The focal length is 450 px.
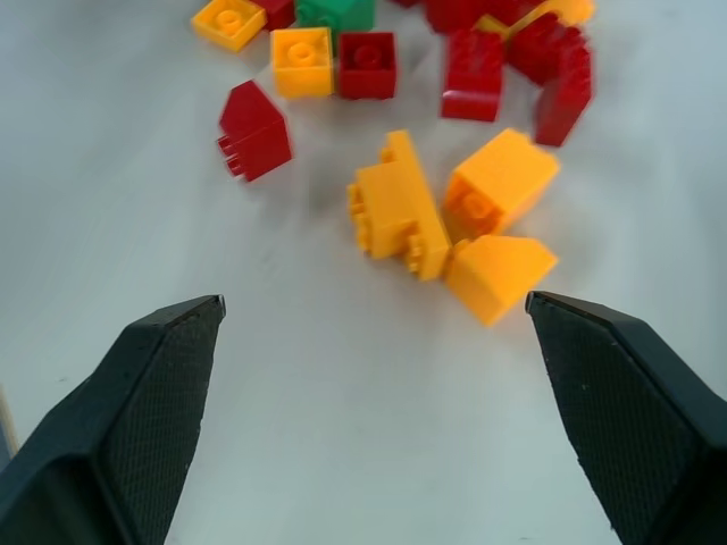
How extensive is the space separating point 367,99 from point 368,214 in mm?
90

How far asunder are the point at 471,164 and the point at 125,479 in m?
0.170

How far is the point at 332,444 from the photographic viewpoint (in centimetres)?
17.3

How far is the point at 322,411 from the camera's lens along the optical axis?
0.178 meters

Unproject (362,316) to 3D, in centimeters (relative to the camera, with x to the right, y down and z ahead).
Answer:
(0.2, 1.9, 19.4)

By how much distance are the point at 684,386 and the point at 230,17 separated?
268 millimetres

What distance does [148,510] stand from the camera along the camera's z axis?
0.215ft

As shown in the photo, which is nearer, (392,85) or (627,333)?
(627,333)

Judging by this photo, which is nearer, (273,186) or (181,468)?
(181,468)

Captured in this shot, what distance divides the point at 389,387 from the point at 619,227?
131 millimetres

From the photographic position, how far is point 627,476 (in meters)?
0.068

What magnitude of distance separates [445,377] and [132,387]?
141mm

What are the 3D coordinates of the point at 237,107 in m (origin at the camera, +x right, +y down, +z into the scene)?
(-0.053, -0.073, 0.198)

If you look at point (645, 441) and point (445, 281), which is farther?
point (445, 281)

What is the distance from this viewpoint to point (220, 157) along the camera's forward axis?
8.80 inches

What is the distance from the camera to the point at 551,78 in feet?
0.741

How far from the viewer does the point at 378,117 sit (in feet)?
0.771

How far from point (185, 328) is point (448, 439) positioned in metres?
0.126

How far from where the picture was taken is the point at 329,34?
0.773 feet

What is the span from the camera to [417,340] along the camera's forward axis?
0.624 ft

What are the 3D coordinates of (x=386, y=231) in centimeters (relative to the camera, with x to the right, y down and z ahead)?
(1.2, -1.6, 18.0)
